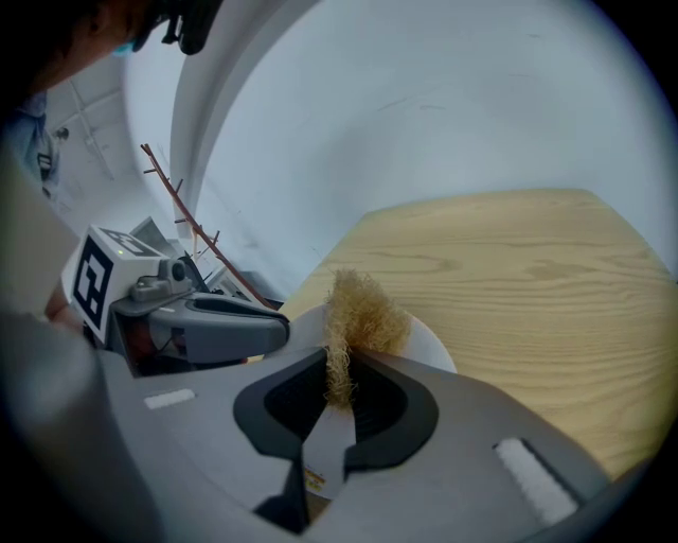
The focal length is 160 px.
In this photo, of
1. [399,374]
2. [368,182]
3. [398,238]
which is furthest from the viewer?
[368,182]

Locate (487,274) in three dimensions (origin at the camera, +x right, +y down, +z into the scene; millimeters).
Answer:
(161, 5, 139)

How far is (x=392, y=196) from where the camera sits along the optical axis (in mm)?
374

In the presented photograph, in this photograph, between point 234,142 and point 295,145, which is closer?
point 295,145

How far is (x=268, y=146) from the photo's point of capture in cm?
42.4

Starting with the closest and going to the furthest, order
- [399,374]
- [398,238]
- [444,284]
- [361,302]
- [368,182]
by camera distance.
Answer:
[399,374] → [361,302] → [444,284] → [398,238] → [368,182]

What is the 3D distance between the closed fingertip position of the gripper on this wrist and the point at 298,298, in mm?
191

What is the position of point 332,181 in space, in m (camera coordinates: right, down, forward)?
(-0.025, -0.253, 0.426)

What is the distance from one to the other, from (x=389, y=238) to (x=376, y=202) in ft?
0.56

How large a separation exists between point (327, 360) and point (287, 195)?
591mm

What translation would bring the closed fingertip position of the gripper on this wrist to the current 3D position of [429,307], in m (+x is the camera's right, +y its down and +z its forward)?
(0.100, -0.014, 0.046)

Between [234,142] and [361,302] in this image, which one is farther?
[234,142]

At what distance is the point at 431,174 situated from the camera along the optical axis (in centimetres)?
28.5

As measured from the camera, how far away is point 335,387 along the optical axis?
89 millimetres

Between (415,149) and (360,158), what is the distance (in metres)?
0.13

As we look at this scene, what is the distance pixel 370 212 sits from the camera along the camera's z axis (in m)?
0.44

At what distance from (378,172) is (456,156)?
0.18 meters

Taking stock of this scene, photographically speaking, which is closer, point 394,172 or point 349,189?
point 394,172

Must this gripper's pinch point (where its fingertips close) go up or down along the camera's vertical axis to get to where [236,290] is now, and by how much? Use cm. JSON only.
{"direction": "down", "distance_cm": 11.9}

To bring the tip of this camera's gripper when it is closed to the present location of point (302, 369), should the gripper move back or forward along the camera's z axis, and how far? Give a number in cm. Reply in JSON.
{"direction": "back", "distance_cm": 3.3}

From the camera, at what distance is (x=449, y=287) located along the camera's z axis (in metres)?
0.15

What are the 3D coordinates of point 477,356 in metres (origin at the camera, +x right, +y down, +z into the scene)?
(0.109, 0.070, 0.095)

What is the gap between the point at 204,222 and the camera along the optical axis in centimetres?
114.3

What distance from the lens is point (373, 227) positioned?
353mm

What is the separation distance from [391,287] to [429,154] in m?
0.29

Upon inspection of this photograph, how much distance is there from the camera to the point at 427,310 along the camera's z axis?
152mm

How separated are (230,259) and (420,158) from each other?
170.0cm
